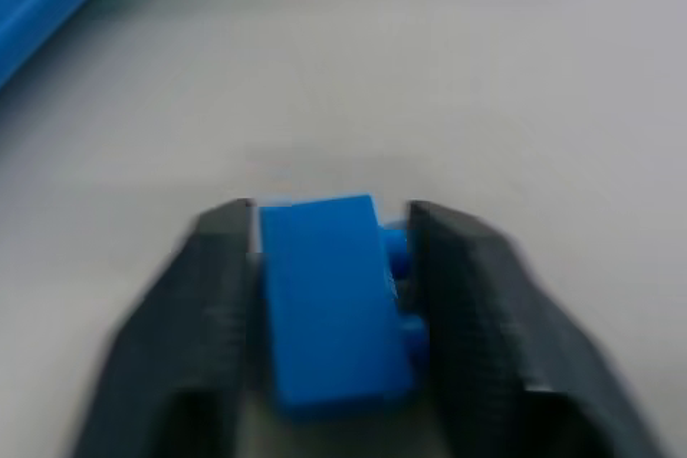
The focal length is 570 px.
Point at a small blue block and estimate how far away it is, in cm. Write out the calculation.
Position in the image: (326, 297)
Edges: (320, 200), (347, 406)
Apparent span = sqrt((347 - 320)^2 + (406 - 200)^2) = 208 px
True span: about 3.1 cm
Depth = focal length * true span / apparent span = 570 * 3.1 / 208 = 8.5 cm
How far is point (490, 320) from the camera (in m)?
0.064
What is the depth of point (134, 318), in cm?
6.6
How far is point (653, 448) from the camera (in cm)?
5.7
